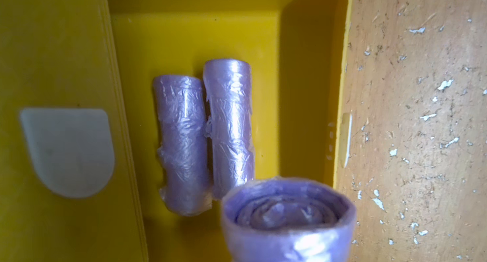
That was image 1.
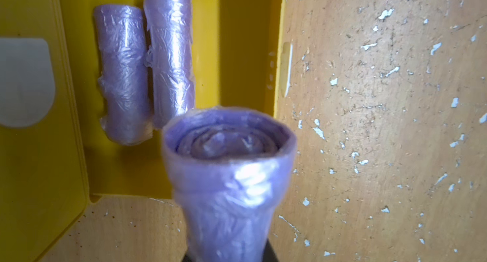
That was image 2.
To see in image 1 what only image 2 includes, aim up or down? down
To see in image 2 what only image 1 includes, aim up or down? up
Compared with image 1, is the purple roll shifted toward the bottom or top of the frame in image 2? top
